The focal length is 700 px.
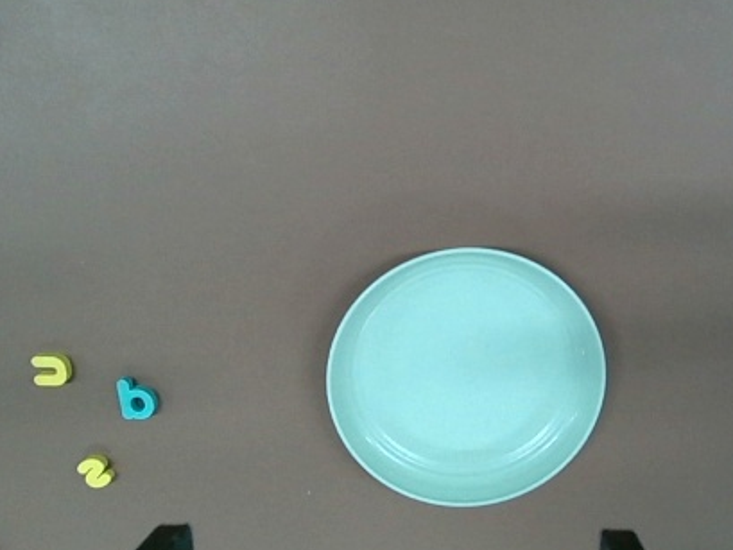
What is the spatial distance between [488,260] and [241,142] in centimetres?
18.5

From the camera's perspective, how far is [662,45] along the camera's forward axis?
0.44 metres

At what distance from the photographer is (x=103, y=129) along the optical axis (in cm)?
48.8

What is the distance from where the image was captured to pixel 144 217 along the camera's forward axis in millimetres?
501

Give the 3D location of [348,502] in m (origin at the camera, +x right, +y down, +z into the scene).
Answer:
(-0.013, 0.180, 0.546)

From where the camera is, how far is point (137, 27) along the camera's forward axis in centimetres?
46.9

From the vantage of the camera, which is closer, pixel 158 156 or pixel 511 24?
pixel 511 24

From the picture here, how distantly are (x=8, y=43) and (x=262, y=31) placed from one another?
0.540 ft

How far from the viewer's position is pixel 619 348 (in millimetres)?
496

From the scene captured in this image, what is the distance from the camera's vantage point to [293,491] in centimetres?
54.8

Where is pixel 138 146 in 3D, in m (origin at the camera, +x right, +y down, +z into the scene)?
(-0.151, -0.086, 0.488)

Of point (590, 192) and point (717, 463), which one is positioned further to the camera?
point (717, 463)

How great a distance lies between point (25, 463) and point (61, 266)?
0.535 feet

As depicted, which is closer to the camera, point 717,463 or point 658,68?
point 658,68

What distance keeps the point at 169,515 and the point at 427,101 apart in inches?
14.77

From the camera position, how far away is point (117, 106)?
1.583 feet

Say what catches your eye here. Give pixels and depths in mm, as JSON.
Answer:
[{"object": "green plate", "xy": [465, 377], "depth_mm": 507}]

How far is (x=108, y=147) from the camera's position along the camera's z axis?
49.0 cm
